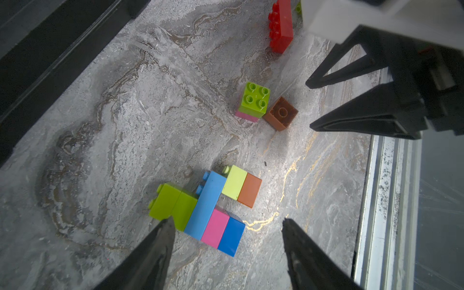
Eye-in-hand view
Am I, at my fingertips, closer than 16 centimeters to the lego assembly near (208,208)?
=> yep
